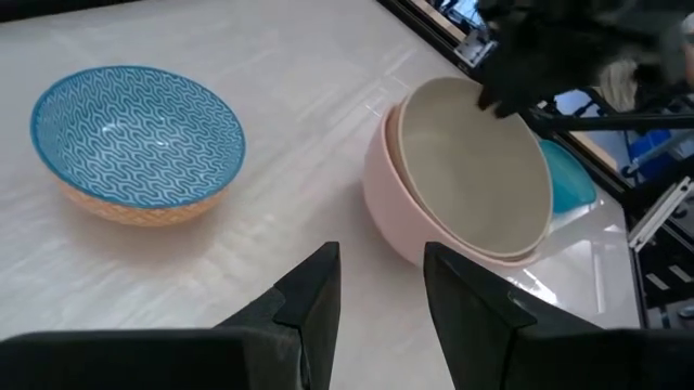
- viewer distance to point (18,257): 206 millimetres.
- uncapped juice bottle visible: False.
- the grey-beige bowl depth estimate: 373 millimetres.
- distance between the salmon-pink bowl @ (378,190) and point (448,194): 104 millimetres.
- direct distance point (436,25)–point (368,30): 208 millimetres.
